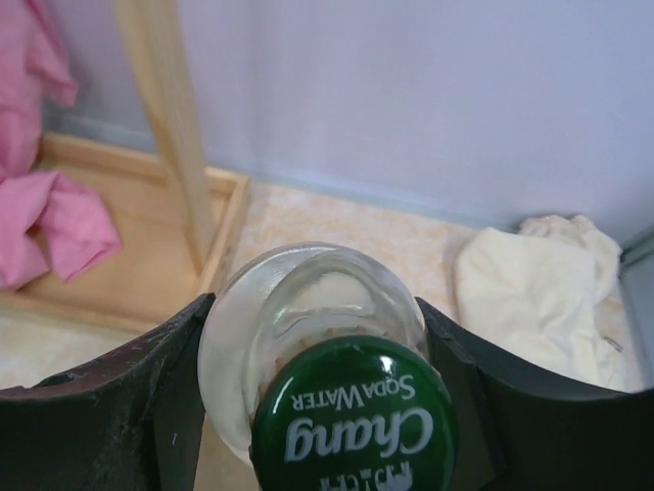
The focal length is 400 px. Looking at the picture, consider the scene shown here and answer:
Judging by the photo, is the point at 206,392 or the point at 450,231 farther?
the point at 450,231

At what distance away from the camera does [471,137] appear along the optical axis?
20.76 inches

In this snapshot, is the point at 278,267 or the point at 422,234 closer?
the point at 278,267

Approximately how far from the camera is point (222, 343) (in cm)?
11.0

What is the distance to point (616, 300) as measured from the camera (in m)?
0.59

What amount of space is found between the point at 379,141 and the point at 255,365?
49.6 centimetres

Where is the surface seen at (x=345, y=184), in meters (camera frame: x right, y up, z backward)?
(0.030, 0.100, -0.625)

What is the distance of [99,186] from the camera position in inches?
21.61

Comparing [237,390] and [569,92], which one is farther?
[569,92]

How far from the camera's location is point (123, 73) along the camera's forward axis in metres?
0.53

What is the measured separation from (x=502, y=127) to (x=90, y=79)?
553 millimetres

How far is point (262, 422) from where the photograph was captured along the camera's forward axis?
0.242ft

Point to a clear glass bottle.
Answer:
(308, 297)

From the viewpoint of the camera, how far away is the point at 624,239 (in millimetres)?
646

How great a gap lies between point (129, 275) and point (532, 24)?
0.53m

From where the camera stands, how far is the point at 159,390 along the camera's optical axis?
0.08m

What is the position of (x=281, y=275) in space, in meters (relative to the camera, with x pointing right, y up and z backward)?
(-0.013, -0.008, -0.118)
